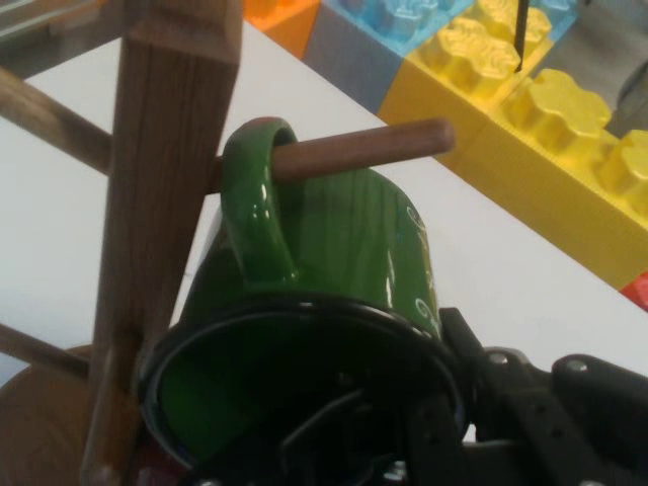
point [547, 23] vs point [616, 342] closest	point [616, 342]
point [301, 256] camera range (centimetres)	15
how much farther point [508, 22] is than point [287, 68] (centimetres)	32
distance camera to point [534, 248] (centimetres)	58
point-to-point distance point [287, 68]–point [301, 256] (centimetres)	51
